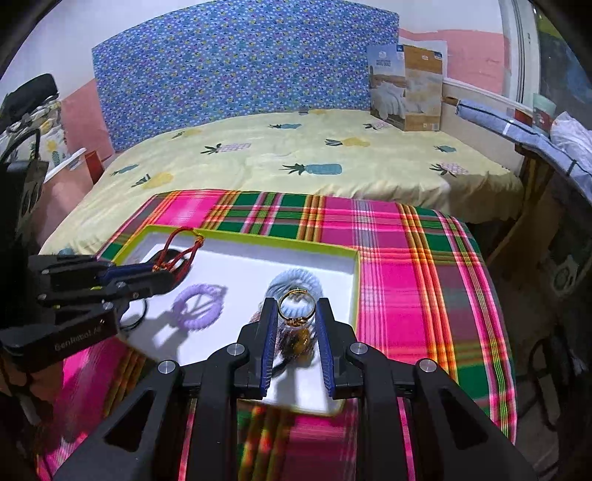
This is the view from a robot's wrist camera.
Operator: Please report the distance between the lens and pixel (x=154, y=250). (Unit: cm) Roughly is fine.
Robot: around 28 cm
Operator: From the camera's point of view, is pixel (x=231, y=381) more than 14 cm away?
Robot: no
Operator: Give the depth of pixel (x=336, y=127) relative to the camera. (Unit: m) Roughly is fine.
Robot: around 0.99 m
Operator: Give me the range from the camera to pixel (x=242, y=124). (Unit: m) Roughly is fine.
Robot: around 1.07 m
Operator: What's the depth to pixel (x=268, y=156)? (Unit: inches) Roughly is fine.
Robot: around 28 in
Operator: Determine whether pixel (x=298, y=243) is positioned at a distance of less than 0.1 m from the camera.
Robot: no
